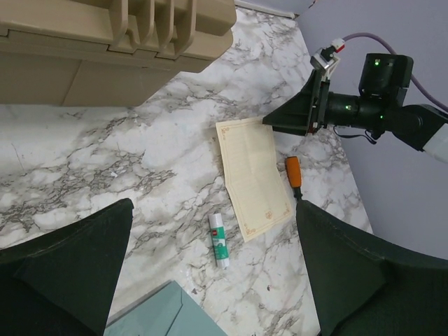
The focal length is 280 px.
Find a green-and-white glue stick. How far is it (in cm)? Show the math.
Location: (217, 227)
Edge pixels: (214, 214), (223, 268)
Apparent size = sqrt((223 - 214)^2 + (268 - 214)^2) = 55 px
Real size: about 8.1 cm
Depth = focal length * real size / apparent size = 280 * 8.1 / 55 = 41.2 cm
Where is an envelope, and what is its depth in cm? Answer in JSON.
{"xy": [170, 313], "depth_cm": 35.7}
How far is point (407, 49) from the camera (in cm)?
65.6
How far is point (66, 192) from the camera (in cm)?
31.6
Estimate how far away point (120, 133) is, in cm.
37.4
